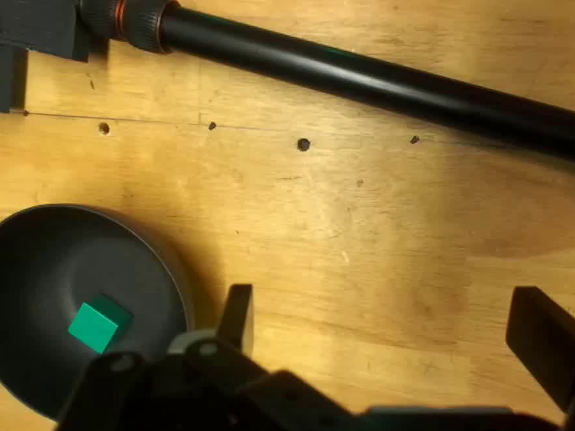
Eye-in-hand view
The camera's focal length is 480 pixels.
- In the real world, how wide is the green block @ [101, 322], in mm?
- 38 mm
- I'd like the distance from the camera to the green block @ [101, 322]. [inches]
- 15.0 in
